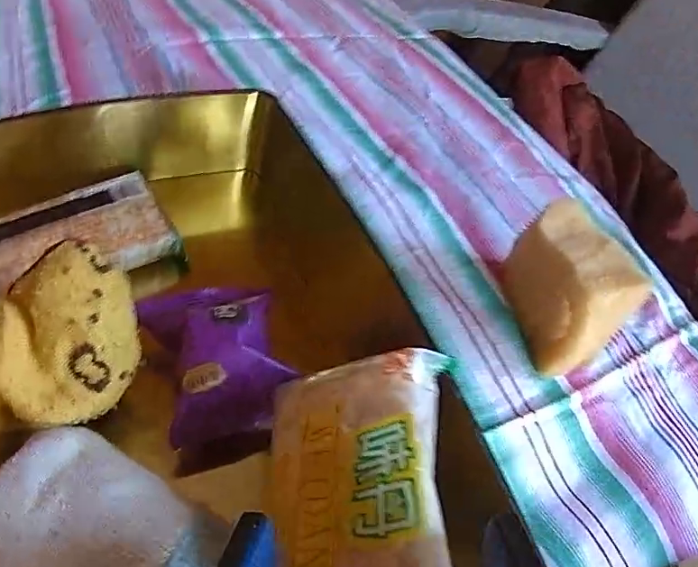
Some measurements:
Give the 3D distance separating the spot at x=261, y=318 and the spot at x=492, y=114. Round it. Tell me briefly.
Approximately 12 inches.
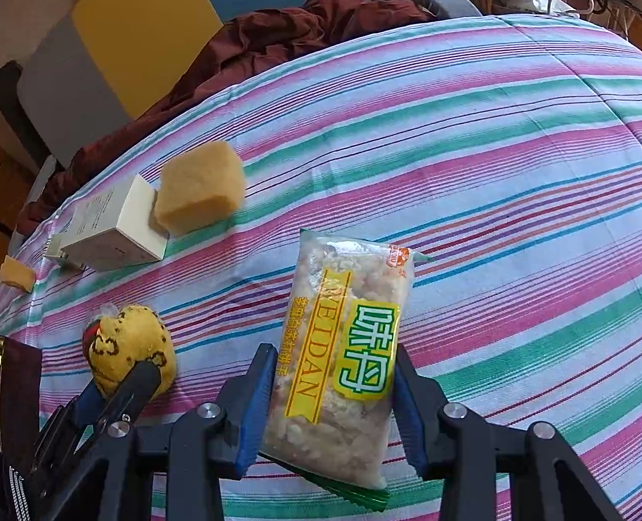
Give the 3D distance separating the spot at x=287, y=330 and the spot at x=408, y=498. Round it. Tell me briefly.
Approximately 4 inches.
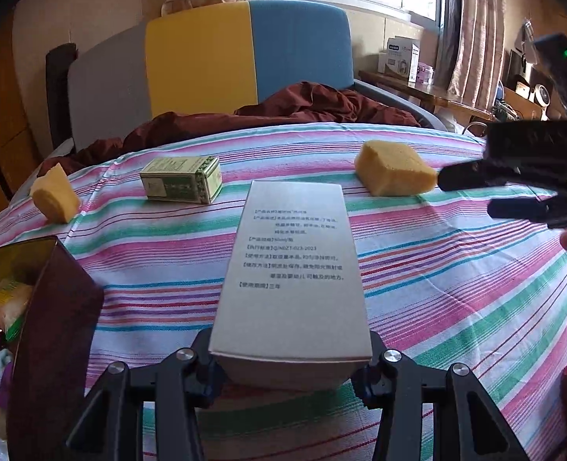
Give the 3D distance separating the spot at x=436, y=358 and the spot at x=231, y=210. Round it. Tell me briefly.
Approximately 7 inches.
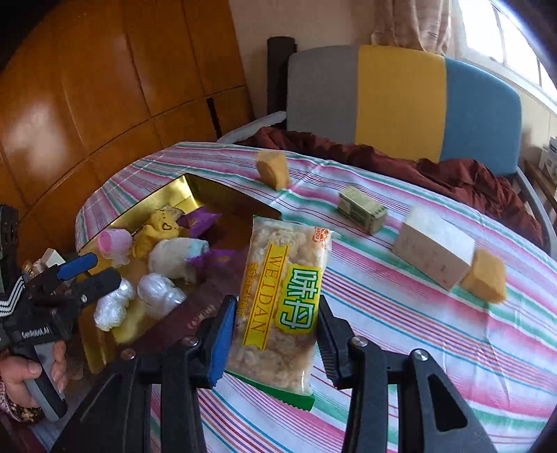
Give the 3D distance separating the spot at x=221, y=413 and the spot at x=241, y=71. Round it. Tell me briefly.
Approximately 67 inches.
